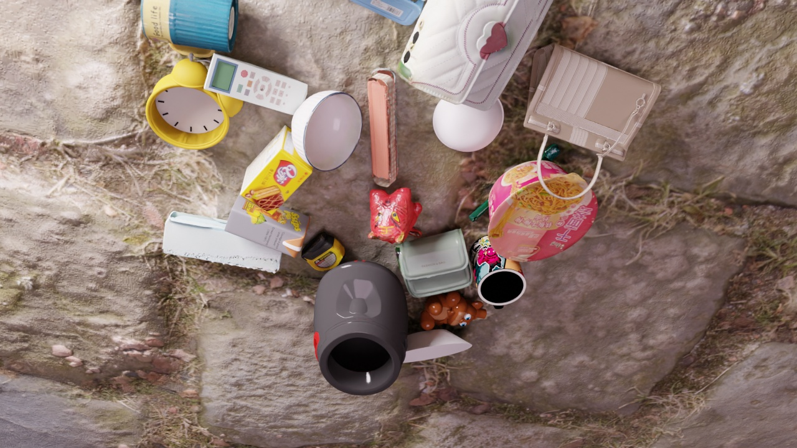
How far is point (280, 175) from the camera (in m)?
0.850
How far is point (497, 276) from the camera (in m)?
0.969
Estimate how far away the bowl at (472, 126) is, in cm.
87.0
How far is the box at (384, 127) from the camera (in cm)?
87.8
